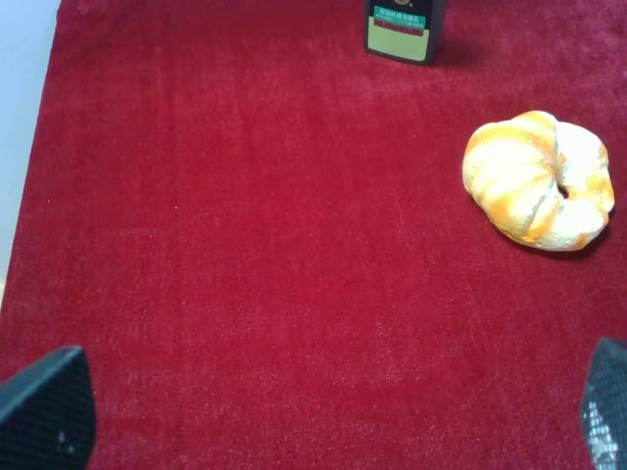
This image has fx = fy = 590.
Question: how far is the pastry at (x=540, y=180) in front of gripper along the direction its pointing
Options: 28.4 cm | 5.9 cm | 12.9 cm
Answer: 28.4 cm

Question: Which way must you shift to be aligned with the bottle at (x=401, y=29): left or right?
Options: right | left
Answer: right

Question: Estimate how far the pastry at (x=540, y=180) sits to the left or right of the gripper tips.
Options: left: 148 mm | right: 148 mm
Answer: right: 148 mm

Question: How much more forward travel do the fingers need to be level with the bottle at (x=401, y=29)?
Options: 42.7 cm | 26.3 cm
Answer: 42.7 cm

